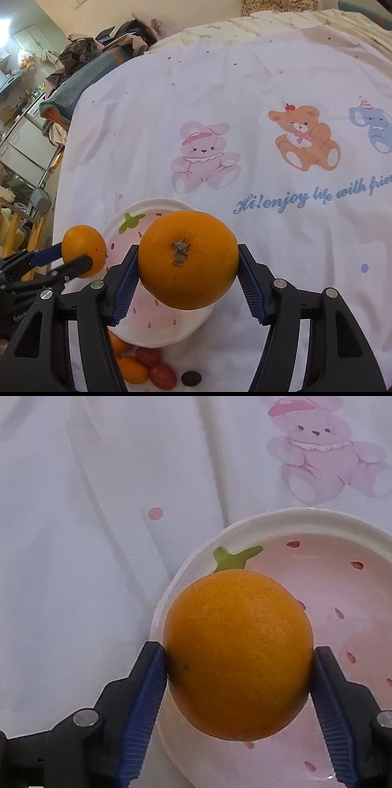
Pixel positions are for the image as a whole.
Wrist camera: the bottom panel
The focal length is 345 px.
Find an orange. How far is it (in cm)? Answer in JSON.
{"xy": [237, 653], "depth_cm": 10.3}
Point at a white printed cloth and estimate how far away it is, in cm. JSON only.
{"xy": [100, 441], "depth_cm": 24.8}
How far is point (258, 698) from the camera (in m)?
0.102
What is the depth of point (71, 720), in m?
0.073
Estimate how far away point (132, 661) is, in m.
0.182
